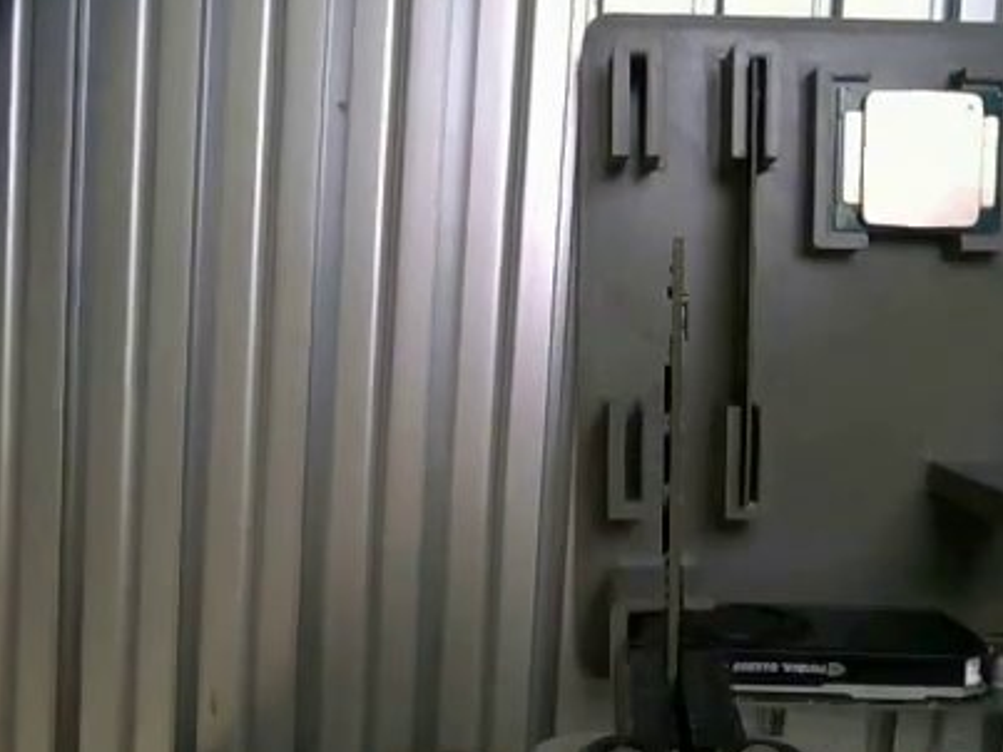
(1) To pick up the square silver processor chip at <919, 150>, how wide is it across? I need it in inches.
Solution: 1.9
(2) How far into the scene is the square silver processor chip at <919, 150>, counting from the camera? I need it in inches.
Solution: 12.0
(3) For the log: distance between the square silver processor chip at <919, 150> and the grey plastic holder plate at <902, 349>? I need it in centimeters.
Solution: 6.3
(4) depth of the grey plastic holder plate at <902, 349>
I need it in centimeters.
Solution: 32.1
